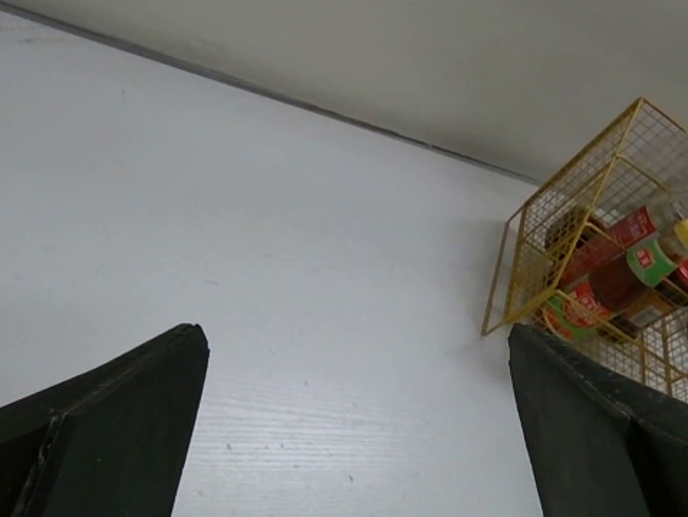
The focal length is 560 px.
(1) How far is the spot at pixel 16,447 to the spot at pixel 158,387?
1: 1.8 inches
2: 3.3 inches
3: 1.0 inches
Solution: 1
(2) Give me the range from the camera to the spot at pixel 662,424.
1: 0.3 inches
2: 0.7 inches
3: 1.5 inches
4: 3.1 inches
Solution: 4
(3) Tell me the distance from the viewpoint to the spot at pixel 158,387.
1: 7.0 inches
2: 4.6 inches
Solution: 2
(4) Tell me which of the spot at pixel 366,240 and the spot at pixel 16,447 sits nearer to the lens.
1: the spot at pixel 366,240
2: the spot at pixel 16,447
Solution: 2
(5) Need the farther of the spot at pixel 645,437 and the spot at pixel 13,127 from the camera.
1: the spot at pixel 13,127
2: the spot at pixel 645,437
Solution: 1
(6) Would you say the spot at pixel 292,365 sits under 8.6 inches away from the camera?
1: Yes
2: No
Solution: 2
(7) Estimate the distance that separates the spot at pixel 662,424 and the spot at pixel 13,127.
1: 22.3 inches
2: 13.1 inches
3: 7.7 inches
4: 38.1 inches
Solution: 1
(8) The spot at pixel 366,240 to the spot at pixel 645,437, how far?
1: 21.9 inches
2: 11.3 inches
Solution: 1
